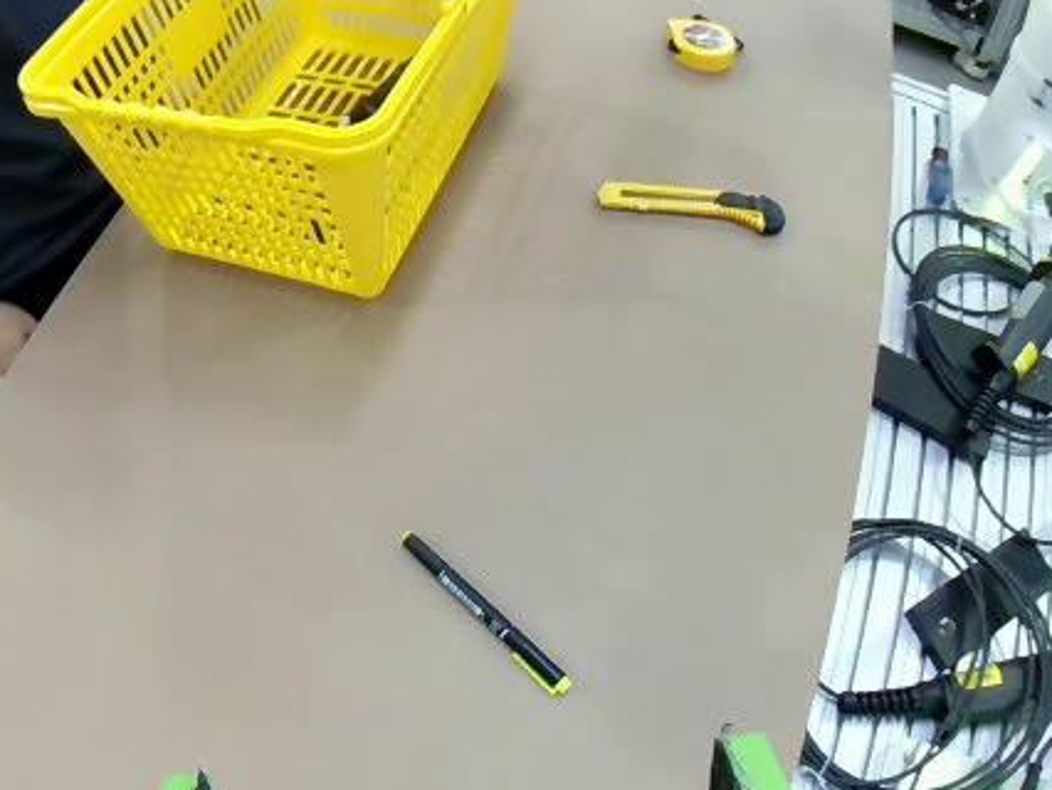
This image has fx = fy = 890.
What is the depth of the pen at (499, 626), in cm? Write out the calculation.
Real size ~ 13.2 cm
Edge pixels: (406, 533), (564, 690)
Size in the image = sqrt((564 - 406)**2 + (690 - 533)**2) = 223 px
Distance = focal length * real size / size in the image = 890 * 13.2 / 223 = 52.7 cm
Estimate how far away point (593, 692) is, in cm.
49.4
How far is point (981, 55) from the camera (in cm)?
188.5
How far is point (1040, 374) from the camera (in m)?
0.701
